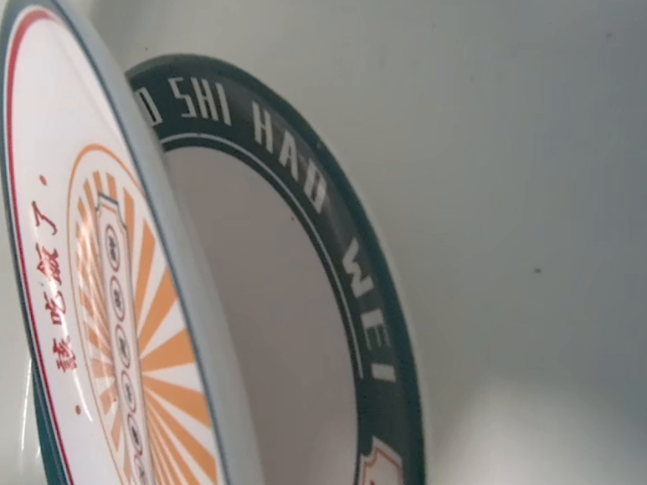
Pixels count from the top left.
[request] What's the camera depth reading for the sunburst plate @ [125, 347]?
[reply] Approx. 14.6 centimeters.
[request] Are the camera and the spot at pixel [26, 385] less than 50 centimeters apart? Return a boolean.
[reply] True
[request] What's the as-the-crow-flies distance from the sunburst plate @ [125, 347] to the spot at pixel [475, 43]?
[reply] Approx. 10.7 centimeters.
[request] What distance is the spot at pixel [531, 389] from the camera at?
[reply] Approx. 10.6 centimeters.
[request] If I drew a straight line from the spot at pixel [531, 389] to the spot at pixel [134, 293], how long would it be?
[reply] Approx. 8.8 centimeters.
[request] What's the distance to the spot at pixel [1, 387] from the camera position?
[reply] Approx. 21.8 centimeters.
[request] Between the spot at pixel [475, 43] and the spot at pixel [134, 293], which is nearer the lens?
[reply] The spot at pixel [475, 43].
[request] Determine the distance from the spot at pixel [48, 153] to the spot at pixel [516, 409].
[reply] Approx. 12.7 centimeters.
